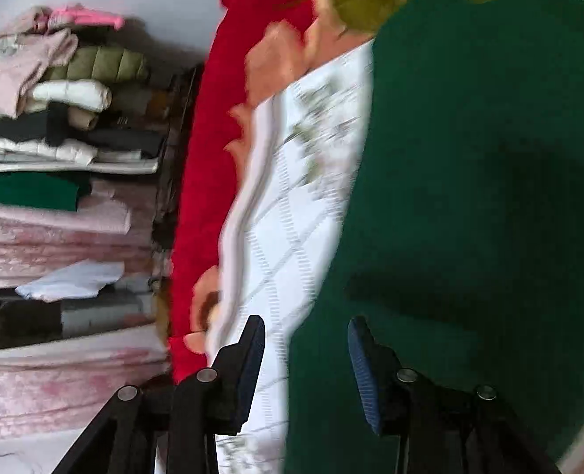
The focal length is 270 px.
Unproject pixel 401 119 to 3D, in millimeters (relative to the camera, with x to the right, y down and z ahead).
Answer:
(71, -79, 158)

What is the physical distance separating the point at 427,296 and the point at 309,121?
16.2 cm

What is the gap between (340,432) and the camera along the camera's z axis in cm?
16.8

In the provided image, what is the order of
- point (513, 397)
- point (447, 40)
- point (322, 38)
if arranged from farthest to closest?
1. point (322, 38)
2. point (447, 40)
3. point (513, 397)

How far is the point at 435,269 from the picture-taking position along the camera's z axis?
14.1cm

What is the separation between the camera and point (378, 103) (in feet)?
0.555

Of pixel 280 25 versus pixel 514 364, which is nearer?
pixel 514 364

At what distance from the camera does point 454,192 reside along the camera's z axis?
5.31 inches

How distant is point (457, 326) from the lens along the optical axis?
0.416ft

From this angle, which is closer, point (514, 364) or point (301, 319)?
point (514, 364)

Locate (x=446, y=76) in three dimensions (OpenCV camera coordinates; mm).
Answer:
(97, -106, 132)

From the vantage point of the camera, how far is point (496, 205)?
0.117 m

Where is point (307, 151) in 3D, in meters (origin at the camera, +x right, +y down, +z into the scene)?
(0.012, -0.070, 0.215)

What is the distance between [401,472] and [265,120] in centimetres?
26.9

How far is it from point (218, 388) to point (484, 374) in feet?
0.454

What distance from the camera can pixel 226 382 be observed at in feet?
0.256

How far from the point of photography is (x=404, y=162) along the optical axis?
0.158 metres

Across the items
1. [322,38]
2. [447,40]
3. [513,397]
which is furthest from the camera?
[322,38]

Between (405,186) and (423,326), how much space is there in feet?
0.283

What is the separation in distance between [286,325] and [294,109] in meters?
0.188

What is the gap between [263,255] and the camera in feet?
0.804

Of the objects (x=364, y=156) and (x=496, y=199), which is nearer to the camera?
(x=496, y=199)

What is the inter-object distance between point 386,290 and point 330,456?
0.492 feet
